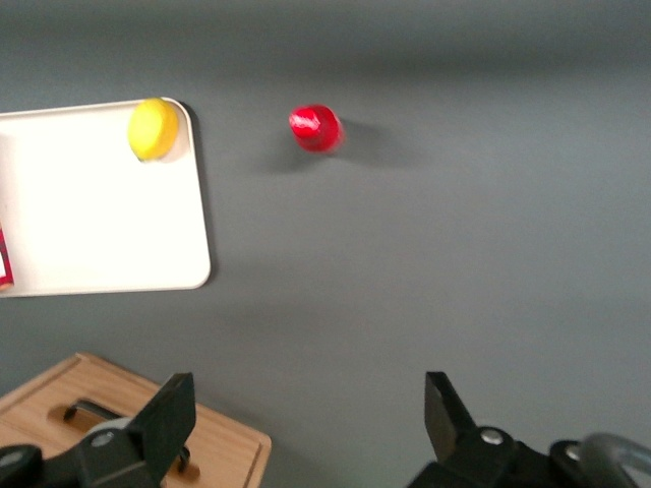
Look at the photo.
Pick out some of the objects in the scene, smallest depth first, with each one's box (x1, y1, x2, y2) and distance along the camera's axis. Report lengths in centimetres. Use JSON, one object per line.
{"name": "red plastic cup", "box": [289, 105, 345, 154], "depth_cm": 35.1}
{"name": "yellow lemon", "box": [128, 98, 179, 161], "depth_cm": 48.6}
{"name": "wooden box", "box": [0, 354, 271, 488], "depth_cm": 54.9}
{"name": "white tray", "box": [0, 99, 211, 297], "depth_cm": 56.1}

